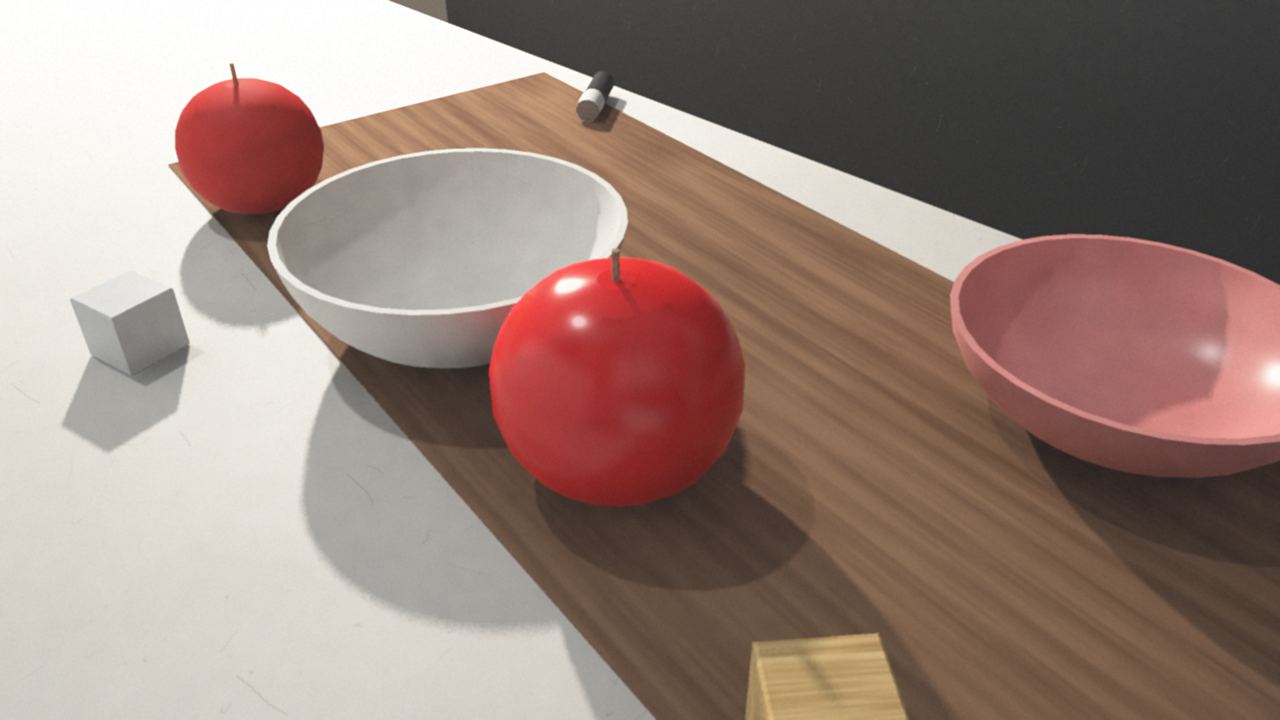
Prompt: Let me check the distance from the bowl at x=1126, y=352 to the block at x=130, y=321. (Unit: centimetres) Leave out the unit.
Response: 39.4

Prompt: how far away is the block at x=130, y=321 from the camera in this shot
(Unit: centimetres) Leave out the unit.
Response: 40.0

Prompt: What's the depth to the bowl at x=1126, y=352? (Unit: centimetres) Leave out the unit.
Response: 41.1

